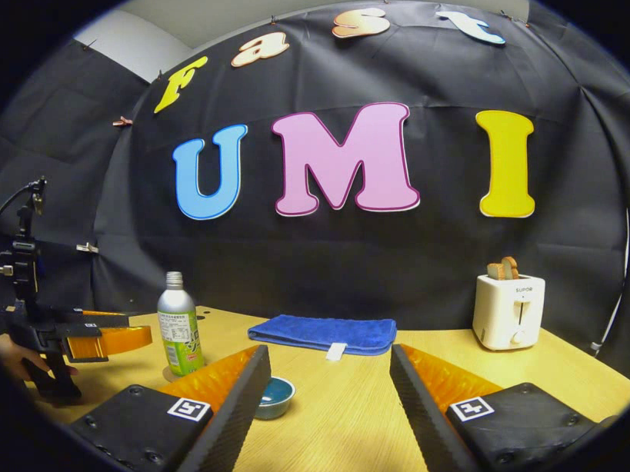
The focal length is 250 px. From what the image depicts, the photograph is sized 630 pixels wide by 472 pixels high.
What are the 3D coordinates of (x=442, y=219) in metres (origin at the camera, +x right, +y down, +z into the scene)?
(0.293, -0.045, 0.514)

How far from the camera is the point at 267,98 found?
2.327ft

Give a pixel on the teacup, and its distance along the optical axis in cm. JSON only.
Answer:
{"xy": [275, 397], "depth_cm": 26.1}

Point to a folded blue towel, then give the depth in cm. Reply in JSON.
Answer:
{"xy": [323, 334], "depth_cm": 54.2}

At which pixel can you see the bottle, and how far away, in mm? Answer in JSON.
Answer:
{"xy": [180, 334], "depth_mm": 302}

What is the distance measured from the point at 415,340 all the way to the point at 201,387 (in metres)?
0.541

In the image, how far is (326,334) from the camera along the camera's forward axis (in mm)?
546

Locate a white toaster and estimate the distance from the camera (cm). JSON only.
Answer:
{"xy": [510, 310], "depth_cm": 31.9}

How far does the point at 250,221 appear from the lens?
2.355 ft

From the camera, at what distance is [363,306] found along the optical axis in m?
0.627

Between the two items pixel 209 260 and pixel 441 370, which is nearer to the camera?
pixel 441 370

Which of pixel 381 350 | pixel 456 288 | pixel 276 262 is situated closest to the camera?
pixel 381 350

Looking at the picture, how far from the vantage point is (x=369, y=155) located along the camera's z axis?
572mm

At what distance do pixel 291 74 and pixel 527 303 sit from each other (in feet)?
3.210

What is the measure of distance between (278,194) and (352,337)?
0.469 metres

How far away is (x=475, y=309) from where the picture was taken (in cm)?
49.9

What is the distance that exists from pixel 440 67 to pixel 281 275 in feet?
2.765

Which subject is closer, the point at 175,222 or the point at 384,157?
the point at 384,157

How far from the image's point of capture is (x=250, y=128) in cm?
72.4

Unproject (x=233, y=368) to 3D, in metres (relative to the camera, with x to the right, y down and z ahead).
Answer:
(-0.044, 0.077, 0.106)

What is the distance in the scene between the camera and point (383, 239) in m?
0.584
